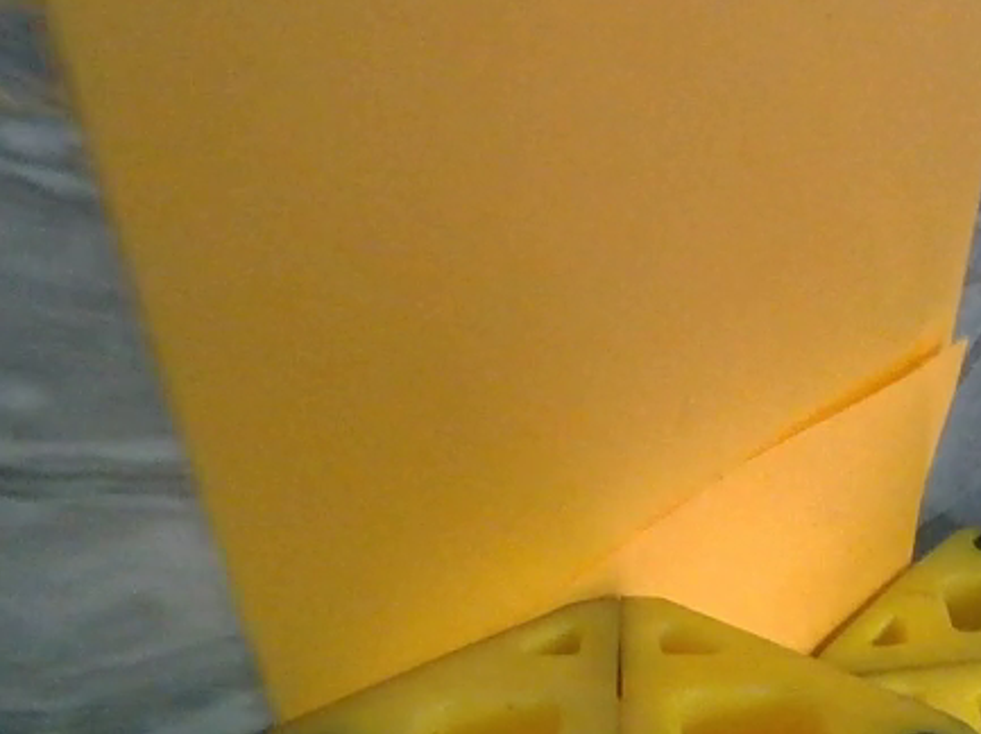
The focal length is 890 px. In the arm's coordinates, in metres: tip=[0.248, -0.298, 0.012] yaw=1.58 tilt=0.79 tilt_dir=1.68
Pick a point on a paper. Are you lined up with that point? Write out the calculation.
Paper: at (542, 175)
Spot straight below the gripper: (603, 641)
Offset right in the picture ≈ -0.008 m
Offset up in the picture ≈ 0.052 m
Picture right, in the arm's axes = (cos(yaw), sin(yaw)) = (cos(1.58), sin(1.58)) = (-0.009, 1.000)
Picture up, in the arm's axes = (-sin(yaw), cos(yaw)) = (-1.000, -0.009)
Move = offset right · picture right + offset up · picture up = -0.008 · (-0.009, 1.000) + 0.052 · (-1.000, -0.009) = (-0.052, -0.008) m
New position = tip + move = (0.248, -0.298) + (-0.052, -0.008) = (0.196, -0.306) m
Length of the move = √((-0.052)² + (-0.008)²) = 0.053 m
Lined up (within 0.02 m)? 0.053 ≥ 0.02, so no
